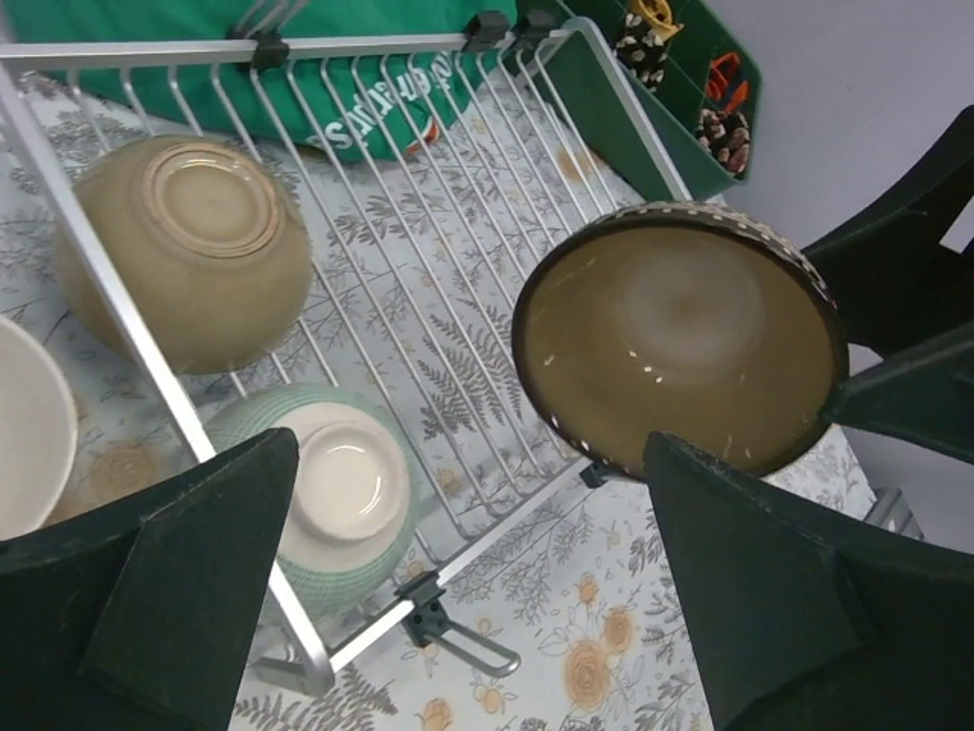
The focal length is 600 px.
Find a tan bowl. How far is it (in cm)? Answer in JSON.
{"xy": [201, 232], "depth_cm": 23.6}
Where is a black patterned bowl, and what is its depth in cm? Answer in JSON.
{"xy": [674, 319], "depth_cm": 20.8}
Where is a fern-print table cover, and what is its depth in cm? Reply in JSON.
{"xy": [572, 590], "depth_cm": 41.1}
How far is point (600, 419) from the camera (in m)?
0.230
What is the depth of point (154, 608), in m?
0.085
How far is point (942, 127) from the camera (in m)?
0.584
